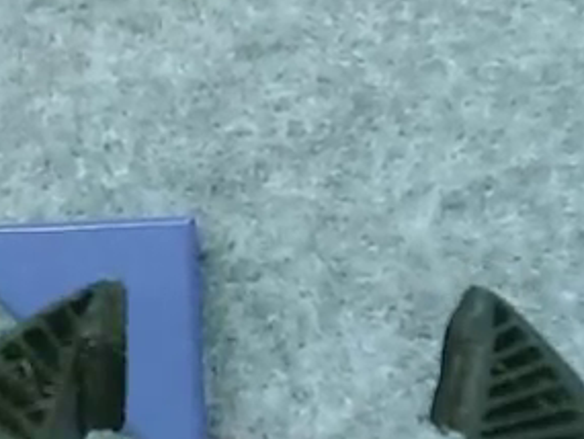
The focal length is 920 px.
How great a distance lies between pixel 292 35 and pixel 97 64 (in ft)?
0.123

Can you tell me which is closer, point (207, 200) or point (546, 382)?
point (546, 382)

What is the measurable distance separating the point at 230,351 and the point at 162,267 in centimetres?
2.1

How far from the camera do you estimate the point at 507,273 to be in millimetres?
169

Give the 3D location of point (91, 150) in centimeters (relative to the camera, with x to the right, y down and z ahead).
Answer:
(-3.8, -1.3, 17.1)

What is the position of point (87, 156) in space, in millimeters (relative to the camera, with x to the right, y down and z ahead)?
(-38, -12, 171)

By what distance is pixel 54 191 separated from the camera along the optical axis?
17.0cm

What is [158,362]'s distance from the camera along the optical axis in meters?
0.159

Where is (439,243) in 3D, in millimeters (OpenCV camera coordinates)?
(26, 4, 170)

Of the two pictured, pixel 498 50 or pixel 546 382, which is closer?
pixel 546 382

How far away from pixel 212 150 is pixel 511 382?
78mm

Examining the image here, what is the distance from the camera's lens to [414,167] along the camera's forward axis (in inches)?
6.71

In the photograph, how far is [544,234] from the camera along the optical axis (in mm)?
170

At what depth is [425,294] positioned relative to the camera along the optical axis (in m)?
0.169

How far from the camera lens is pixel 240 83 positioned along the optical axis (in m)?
0.172

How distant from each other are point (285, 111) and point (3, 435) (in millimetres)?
92

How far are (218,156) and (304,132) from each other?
0.017m

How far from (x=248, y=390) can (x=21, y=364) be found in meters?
0.067

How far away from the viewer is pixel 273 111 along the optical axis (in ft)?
0.562

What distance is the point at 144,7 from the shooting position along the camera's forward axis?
173 mm
